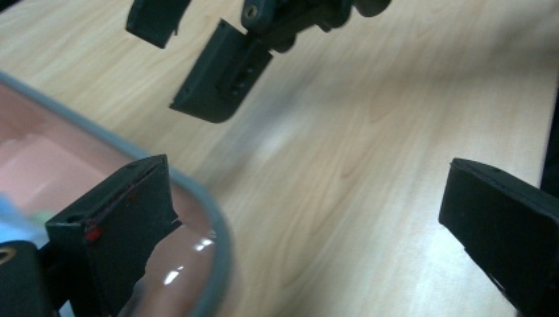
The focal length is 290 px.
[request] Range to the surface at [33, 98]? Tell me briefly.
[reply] I'd say 11.0 inches.
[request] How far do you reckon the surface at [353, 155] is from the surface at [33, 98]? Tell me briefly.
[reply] About 12.3 inches apart.
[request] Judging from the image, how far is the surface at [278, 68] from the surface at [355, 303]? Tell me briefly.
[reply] ~8.4 inches
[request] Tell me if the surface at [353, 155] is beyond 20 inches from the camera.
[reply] no
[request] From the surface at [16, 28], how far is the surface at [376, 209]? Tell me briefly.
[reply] ~18.0 inches
